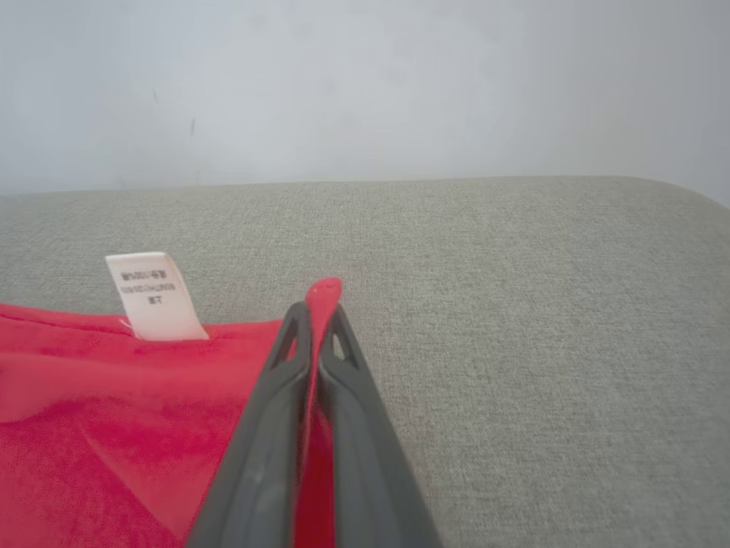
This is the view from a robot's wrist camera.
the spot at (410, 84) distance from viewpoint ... 15.5 inches
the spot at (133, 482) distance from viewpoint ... 4.5 inches
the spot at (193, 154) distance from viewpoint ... 17.1 inches
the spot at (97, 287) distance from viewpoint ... 7.7 inches
